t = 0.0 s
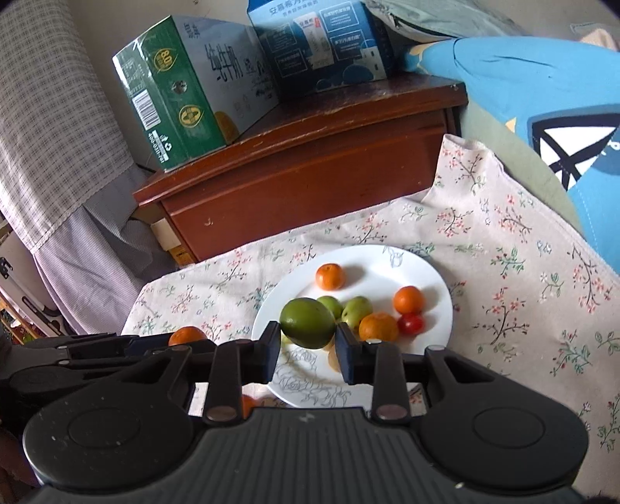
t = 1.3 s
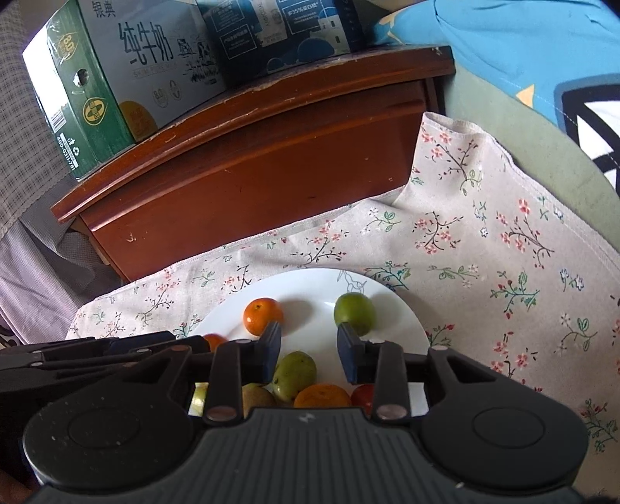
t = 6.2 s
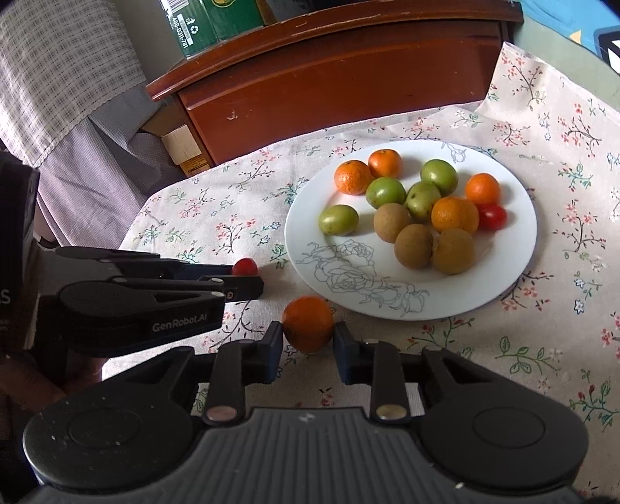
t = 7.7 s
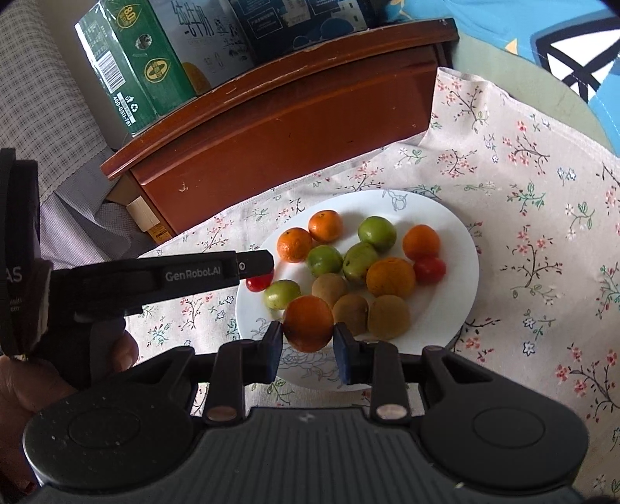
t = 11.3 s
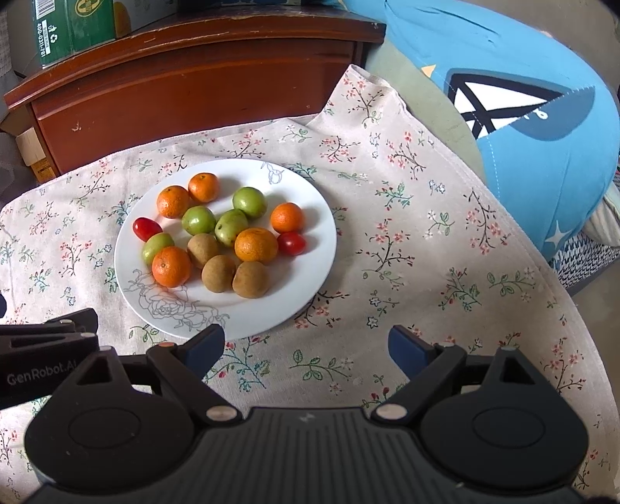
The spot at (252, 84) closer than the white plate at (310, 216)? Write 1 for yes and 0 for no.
0
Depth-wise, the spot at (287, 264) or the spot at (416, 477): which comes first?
spot at (416, 477)
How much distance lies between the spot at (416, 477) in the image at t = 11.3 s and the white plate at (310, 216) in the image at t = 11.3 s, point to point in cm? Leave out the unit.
24.6
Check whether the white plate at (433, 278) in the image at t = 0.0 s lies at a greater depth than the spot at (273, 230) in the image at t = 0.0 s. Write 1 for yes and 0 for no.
0
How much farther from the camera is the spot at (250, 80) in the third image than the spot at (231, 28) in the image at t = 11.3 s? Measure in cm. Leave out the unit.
7.7
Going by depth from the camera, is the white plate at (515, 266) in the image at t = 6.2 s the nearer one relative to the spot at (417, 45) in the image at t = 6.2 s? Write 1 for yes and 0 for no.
1
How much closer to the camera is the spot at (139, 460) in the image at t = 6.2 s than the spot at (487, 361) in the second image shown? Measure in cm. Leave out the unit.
12.4
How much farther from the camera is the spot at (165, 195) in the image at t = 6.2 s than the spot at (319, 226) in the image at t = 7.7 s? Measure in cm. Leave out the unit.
13.8
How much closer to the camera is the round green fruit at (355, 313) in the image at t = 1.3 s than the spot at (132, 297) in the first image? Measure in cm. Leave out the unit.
39.8
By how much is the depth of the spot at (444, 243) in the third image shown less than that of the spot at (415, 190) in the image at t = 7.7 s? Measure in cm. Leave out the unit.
11.2
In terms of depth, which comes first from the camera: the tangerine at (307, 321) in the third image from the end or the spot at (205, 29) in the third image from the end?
tangerine at (307, 321) in the third image from the end
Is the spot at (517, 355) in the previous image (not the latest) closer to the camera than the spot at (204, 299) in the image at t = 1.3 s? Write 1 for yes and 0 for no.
1
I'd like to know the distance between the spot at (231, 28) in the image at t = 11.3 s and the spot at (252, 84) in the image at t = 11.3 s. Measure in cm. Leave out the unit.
8.9
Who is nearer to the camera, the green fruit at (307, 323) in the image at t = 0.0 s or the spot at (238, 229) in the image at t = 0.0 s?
green fruit at (307, 323) in the image at t = 0.0 s
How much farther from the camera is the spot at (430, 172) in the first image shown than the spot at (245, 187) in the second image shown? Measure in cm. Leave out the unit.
7.6
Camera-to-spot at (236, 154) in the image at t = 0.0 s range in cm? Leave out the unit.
34.3
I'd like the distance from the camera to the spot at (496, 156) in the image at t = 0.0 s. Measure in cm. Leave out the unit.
26.1
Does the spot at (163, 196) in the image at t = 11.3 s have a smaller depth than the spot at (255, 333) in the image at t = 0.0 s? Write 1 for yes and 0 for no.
1
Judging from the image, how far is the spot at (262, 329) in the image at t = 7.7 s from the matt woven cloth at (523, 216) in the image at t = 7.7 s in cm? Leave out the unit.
25.2
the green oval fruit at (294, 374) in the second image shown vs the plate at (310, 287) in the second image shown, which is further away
plate
